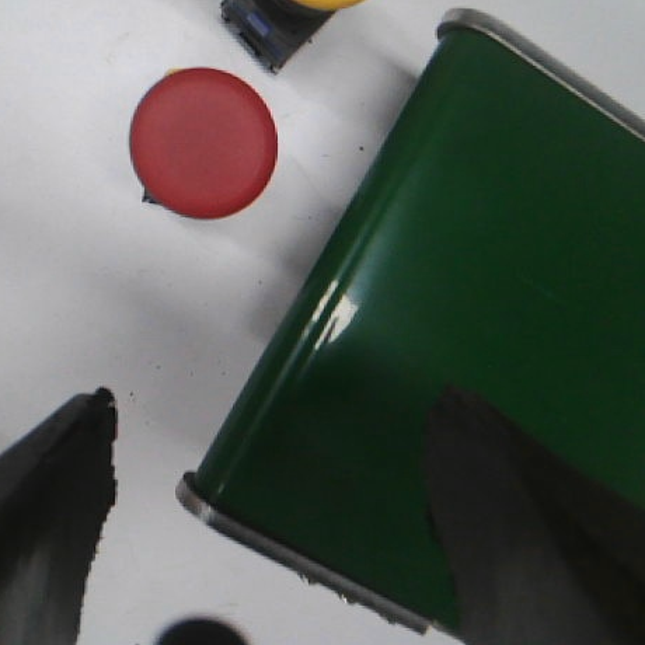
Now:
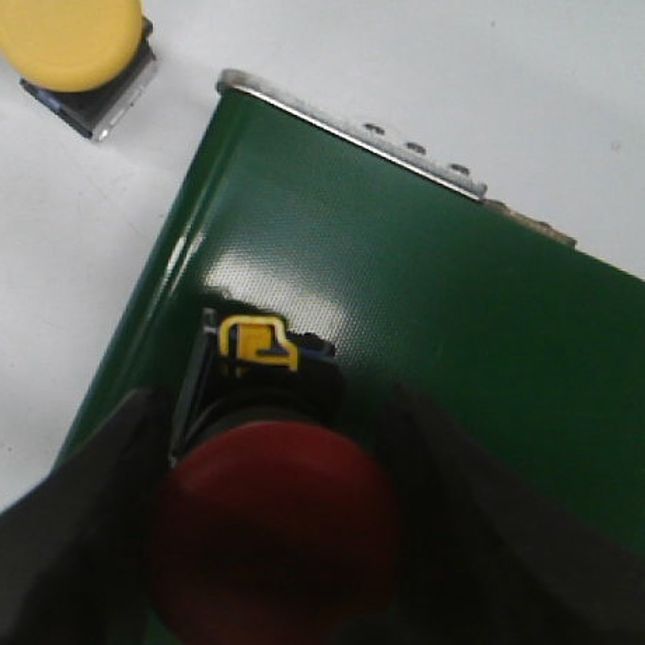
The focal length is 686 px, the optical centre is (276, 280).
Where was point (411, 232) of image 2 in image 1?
[614, 187]
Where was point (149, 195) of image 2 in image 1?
[316, 133]
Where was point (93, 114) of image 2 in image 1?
[297, 42]
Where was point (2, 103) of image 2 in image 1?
[189, 24]
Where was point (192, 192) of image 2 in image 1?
[415, 123]
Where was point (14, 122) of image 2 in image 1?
[198, 45]
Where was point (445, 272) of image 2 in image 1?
[639, 230]
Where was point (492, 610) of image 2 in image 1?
on the gripper
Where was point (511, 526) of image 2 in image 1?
on the gripper
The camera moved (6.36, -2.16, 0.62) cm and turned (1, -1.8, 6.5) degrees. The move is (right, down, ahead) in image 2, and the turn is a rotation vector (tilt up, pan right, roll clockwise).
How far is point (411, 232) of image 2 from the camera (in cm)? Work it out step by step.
Same point in image 1: (614, 187)
Lens distortion: small
Corrected for the turn = (614, 187) rotated by (-1, 1.8, -6.5) degrees = (628, 158)
Shift in x = 628 - 411 = 217 px
Pixels from centre = 628 - 276 = 352 px
Depth = (focal length × move right - pixels from centre × move ahead) / shift = (686 × 6.36 - 352 × 0.62) / 217 = (4362.96 - 218.24) / 217 = 4144.72 / 217 = 19.1 cm
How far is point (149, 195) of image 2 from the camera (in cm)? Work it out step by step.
Same point in image 1: (316, 133)
Lens distortion: small
Corrected for the turn = (316, 133) rotated by (-1, 1.8, -6.5) degrees = (321, 140)
Shift in x = 321 - 149 = 172 px
Pixels from centre = 321 - 276 = 45 px
Depth = (focal length × move right - pixels from centre × move ahead) / shift = (686 × 6.36 - 45 × 0.62) / 172 = (4362.96 - 27.9) / 172 = 4335.06 / 172 = 25.2 cm
